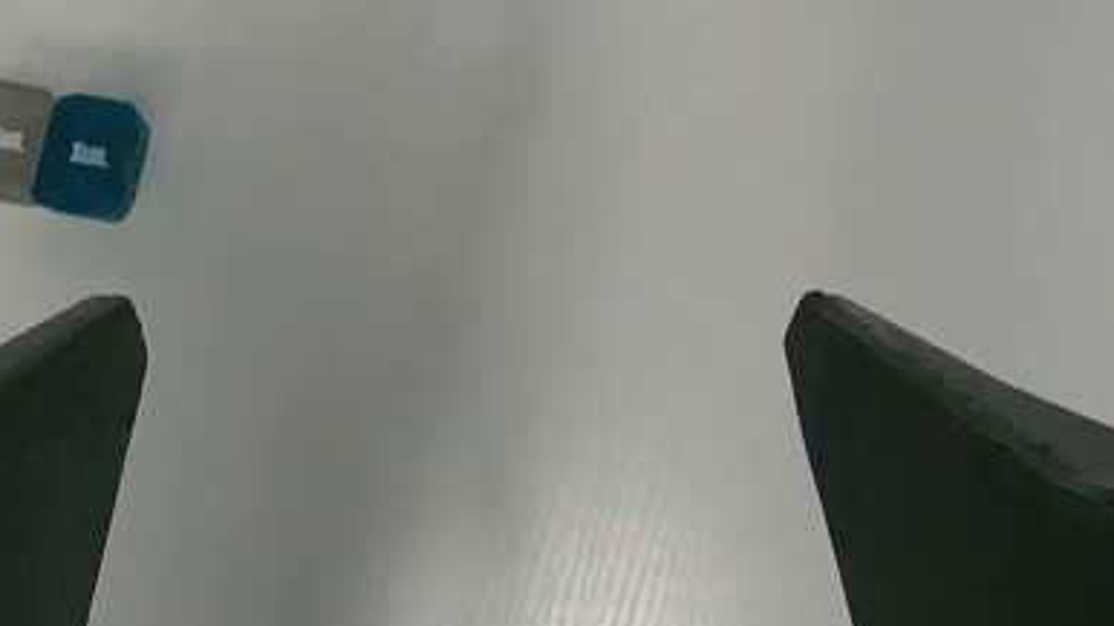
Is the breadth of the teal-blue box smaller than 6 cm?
Yes.
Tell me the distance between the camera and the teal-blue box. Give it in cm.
36.9
